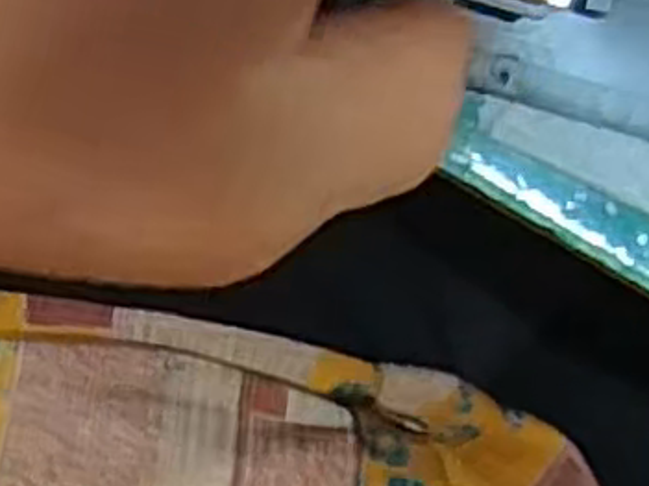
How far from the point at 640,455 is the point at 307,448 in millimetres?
128

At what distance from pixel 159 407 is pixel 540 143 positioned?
122 millimetres

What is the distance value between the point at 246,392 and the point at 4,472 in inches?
2.44

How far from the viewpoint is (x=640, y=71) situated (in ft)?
0.632

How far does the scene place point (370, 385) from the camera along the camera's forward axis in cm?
31.8

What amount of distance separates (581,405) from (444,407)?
0.176ft

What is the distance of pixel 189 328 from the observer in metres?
0.307

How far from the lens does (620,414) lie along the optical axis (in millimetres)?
360

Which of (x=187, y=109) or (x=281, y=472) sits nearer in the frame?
(x=187, y=109)

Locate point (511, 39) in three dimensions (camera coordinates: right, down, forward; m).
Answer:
(0.029, -0.032, 0.190)

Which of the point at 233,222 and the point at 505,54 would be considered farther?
the point at 505,54

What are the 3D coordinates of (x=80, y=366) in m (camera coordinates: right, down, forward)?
(-0.057, 0.029, 0.284)

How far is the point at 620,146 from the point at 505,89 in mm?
21

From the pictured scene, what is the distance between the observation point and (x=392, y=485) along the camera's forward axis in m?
0.276

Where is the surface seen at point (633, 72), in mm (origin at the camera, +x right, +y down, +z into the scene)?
(48, -27, 192)

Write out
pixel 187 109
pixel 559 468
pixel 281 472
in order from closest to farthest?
pixel 187 109 < pixel 281 472 < pixel 559 468

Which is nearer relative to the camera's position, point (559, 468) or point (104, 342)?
point (104, 342)

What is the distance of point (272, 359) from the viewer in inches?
12.15

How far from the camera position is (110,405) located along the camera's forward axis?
27.4cm

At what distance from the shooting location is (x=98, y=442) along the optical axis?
10.38 inches

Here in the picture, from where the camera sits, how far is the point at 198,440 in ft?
0.888

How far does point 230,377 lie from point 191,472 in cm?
3.7

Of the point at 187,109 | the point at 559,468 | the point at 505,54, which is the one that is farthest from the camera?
the point at 559,468
